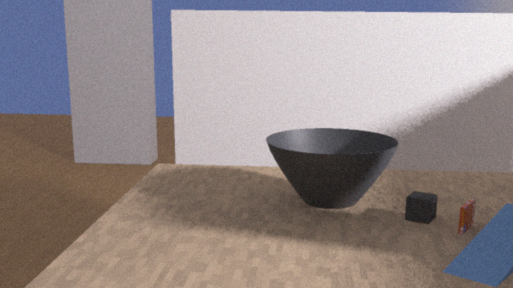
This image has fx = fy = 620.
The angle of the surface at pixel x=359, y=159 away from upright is 21 degrees.
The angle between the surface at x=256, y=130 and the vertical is 0 degrees.
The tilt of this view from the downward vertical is 78 degrees.
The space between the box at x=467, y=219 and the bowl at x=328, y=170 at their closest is 13.2 centimeters.
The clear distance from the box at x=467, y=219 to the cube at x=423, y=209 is 4.8 centimeters.
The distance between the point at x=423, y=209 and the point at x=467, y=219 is 6.4 centimeters.
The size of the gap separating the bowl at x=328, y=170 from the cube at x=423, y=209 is 5.7 centimeters.
